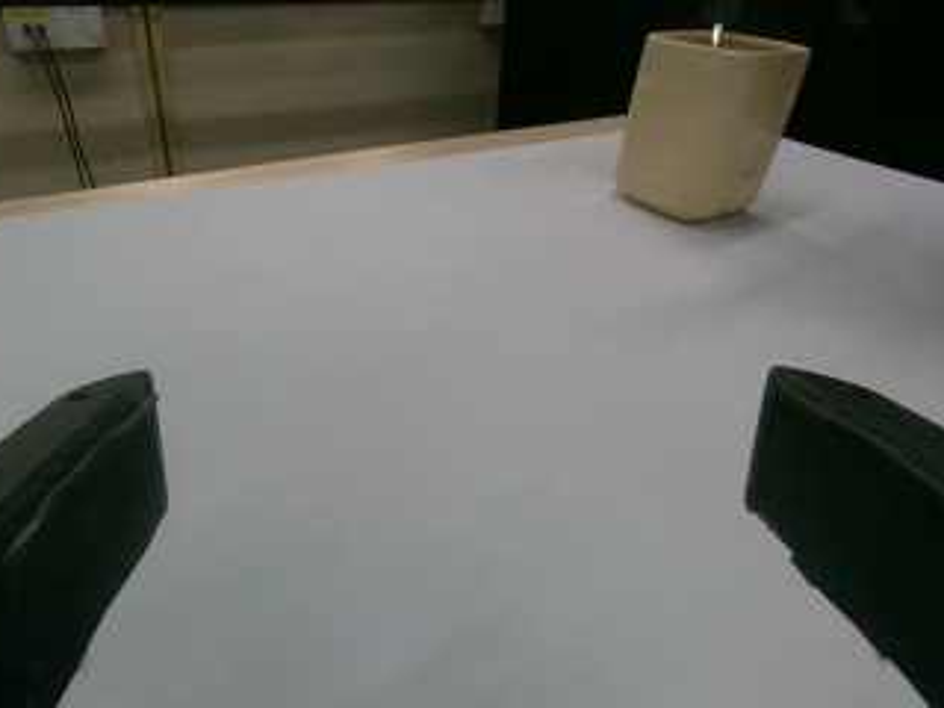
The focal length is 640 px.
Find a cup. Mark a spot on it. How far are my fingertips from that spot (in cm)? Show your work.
Where the fingertips would meet: pixel (447, 397), depth: about 11.4 cm
Cup: pixel (709, 125), depth: about 39.8 cm
Forward = object depth - fingertip depth = 39.8 - 11.4 = 28.4 cm
Right of the fingertips: about 18.8 cm
Down from the fingertips: about -15.1 cm
Straight-line distance = sqrt(forward^2 + right^2 + down^2) = sqrt(28.4^2 + 18.8^2 + (-15.1)^2) = 37.3 cm
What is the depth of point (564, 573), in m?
0.200
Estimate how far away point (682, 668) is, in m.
0.176
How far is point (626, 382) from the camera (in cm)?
28.4
